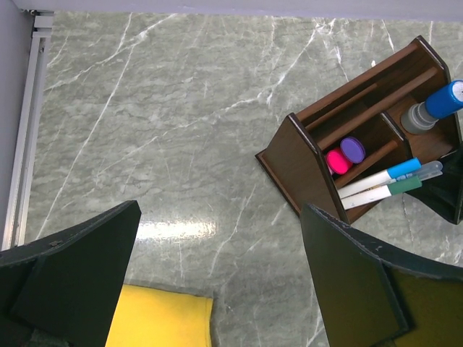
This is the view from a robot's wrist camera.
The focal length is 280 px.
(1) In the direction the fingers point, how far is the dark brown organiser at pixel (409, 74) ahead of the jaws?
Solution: 0.224 m from the fingertips.
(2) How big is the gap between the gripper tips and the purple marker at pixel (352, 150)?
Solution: The purple marker at pixel (352, 150) is 0.168 m away.
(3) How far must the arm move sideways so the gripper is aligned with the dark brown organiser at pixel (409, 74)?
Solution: Something like 0.213 m right.
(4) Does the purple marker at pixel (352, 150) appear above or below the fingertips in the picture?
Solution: In the picture, the purple marker at pixel (352, 150) is above the fingertips.
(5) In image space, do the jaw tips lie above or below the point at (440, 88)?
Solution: The jaw tips appear below the point at (440, 88) in the picture.
